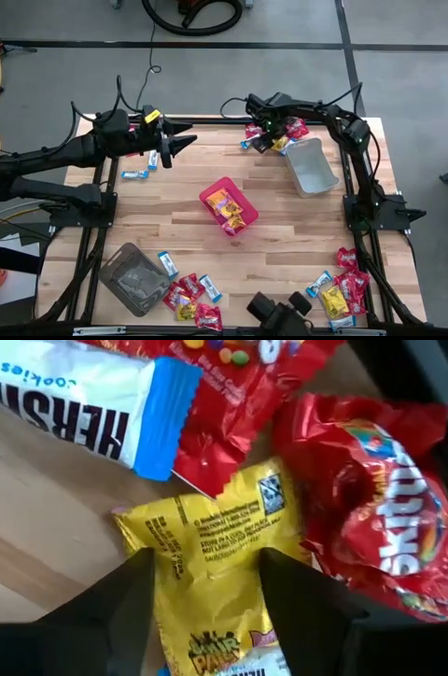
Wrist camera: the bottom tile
the blue-and-white packet @ column 56, row 404 sideways distance from gripper: Left: 3.9 centimetres.
the red packet @ column 384, row 517 left/right from fingers: Right: 5.0 centimetres.
distance camera to the yellow packet @ column 224, row 542: 9.6 centimetres.
gripper line-up move for the yellow packet @ column 224, row 542: Right: 0.3 centimetres, then up: 1.2 centimetres.
